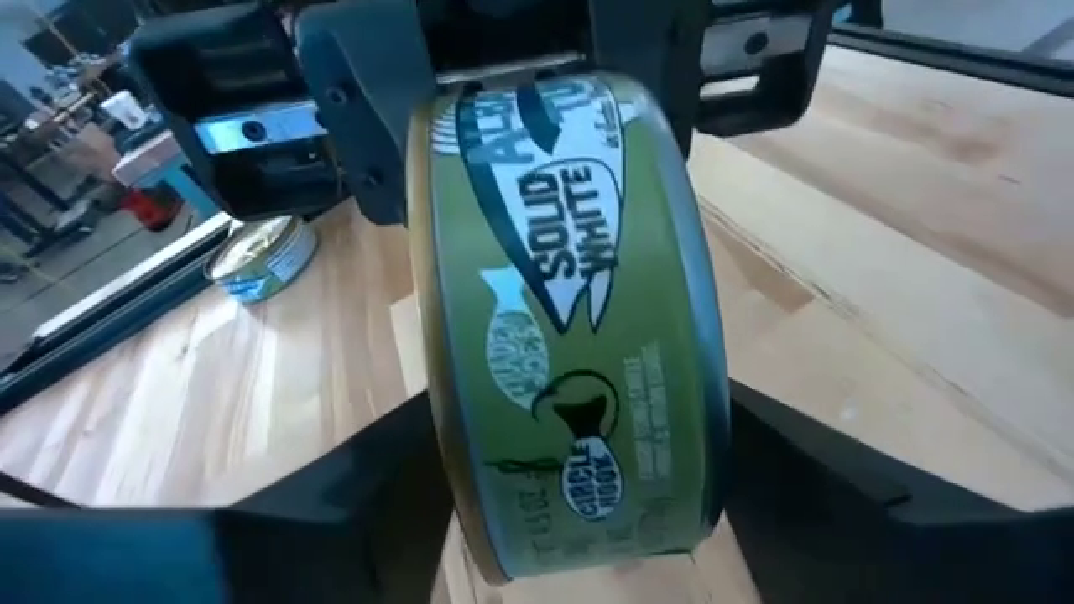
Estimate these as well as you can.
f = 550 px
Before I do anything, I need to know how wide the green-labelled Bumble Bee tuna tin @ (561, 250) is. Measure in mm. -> 40 millimeters
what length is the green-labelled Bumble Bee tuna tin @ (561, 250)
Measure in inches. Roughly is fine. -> 3 inches
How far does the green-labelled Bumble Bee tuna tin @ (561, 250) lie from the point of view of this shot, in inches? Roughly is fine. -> 3 inches
